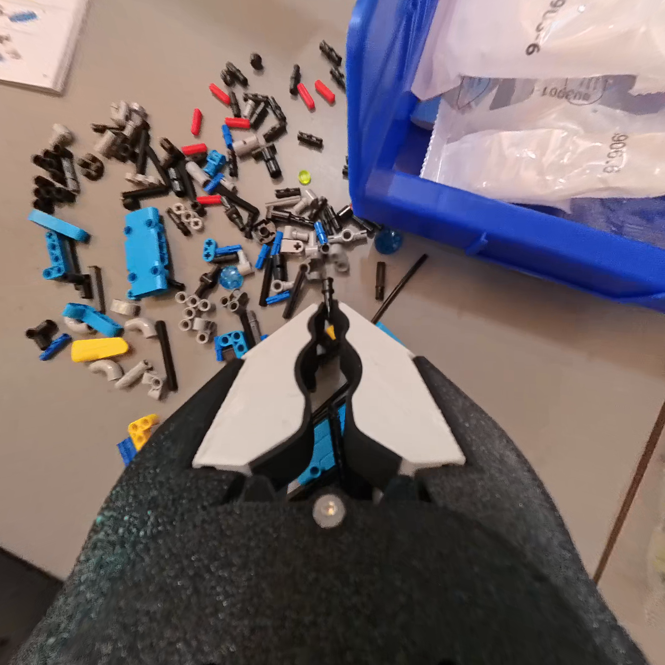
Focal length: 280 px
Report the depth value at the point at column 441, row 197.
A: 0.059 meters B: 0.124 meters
B
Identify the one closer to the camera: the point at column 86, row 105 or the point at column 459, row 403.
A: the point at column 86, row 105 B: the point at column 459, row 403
B
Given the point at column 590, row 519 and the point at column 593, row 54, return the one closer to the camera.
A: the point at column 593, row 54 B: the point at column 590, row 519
A
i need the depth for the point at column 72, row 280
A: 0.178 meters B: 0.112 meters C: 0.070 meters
A
